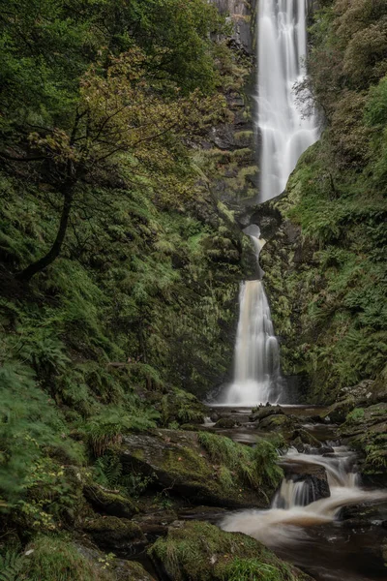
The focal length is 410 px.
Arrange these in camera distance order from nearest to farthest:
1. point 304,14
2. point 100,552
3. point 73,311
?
1. point 100,552
2. point 73,311
3. point 304,14

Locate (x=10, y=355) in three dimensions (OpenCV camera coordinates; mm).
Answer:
(-2476, 882, 5504)

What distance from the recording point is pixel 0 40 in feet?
18.2

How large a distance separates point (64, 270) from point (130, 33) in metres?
6.85

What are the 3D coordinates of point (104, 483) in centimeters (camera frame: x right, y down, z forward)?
(-110, 238, 503)

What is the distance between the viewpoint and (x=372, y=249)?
1417 centimetres

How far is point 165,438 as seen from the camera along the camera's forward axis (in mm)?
6395

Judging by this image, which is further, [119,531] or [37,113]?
[37,113]

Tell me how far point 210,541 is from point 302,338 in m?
11.9

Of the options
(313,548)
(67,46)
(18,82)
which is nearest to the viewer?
(313,548)

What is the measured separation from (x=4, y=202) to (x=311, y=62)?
16128 millimetres

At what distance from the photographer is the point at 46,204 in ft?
36.0

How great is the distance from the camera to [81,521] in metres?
3.96

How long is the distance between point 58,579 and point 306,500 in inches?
178

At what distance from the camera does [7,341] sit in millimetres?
5809

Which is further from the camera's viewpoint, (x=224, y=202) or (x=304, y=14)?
(x=304, y=14)

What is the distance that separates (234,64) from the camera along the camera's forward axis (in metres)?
31.3

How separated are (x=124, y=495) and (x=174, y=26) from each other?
11.2 meters

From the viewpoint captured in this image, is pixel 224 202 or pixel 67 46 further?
pixel 224 202

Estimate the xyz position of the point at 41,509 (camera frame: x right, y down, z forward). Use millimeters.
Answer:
(-1291, 1856, 3453)

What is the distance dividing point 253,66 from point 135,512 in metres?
36.6

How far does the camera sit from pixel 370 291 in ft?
43.5

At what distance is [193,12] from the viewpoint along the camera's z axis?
11266 mm
